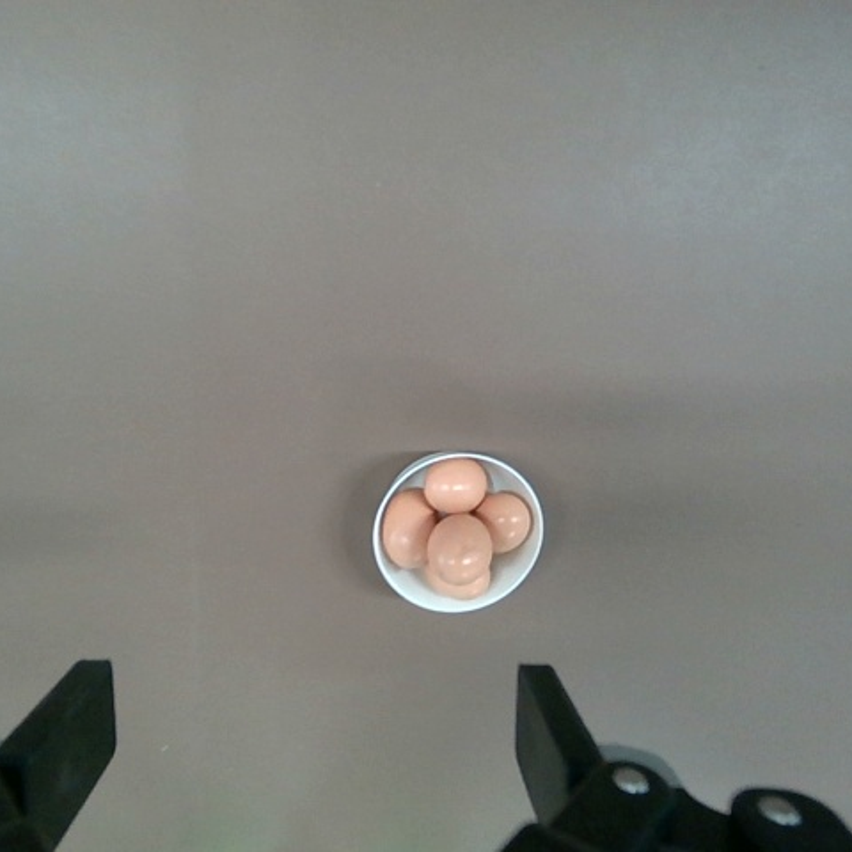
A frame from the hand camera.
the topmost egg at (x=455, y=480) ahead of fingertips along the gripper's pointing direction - 30.0 cm
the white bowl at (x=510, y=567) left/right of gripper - right
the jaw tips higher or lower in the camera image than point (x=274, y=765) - higher
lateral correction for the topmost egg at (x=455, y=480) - right 7.3 cm
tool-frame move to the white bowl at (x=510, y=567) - right 11.7 cm, down 7.7 cm, forward 32.0 cm
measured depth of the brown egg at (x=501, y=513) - 47.1 cm
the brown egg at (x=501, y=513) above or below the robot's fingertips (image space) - above
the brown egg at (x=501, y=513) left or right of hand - right
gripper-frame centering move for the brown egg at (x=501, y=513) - right 10.6 cm, down 3.4 cm
